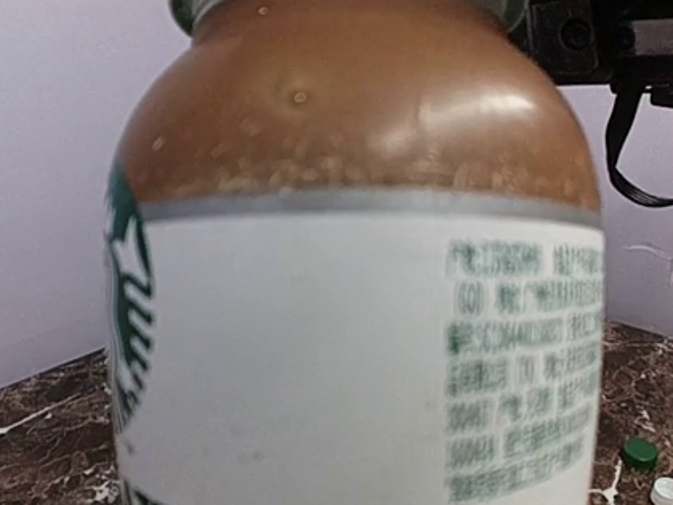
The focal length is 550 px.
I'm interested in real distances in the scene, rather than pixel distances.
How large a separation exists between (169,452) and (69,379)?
0.62 metres

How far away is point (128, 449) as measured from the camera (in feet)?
0.20

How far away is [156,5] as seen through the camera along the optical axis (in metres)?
0.66

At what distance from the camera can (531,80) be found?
6.1 cm

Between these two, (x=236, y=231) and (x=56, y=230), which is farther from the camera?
(x=56, y=230)

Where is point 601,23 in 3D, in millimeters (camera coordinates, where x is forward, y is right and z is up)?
(112, 62, 55)

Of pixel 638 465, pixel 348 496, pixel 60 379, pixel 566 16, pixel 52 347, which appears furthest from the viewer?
pixel 52 347

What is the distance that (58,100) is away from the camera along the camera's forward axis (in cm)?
58.4

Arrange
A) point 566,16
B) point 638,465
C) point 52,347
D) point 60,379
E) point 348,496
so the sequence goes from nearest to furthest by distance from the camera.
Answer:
point 348,496
point 566,16
point 638,465
point 60,379
point 52,347

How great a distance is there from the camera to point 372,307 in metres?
0.05

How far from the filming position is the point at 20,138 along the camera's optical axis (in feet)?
1.82

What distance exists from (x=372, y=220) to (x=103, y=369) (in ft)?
2.12

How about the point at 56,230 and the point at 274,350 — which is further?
the point at 56,230

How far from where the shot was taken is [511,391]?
0.05 meters

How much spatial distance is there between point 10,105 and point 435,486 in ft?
2.12

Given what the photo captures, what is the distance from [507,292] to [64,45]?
67.1 cm

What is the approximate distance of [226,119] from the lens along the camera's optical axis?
0.05m

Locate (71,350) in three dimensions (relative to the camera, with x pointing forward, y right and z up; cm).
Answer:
(66.0, -35.0, -12.5)

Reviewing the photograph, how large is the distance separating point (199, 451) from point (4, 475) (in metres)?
0.50

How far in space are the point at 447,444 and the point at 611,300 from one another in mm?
924

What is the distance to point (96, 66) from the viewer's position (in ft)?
2.01

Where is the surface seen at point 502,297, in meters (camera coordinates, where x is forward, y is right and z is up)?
(0.054, 0.017, -0.004)

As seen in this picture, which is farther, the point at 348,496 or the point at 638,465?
the point at 638,465
